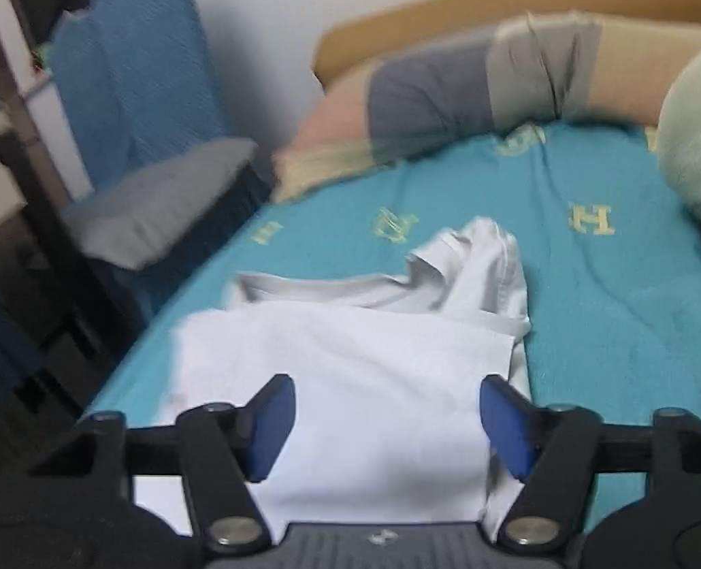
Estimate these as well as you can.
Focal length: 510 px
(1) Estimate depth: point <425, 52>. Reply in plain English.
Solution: It's about 651 millimeters away.
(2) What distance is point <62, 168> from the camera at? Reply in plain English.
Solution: Estimated at 1649 millimeters.
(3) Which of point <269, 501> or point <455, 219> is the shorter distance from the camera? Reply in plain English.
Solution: Point <269, 501> sits closer.
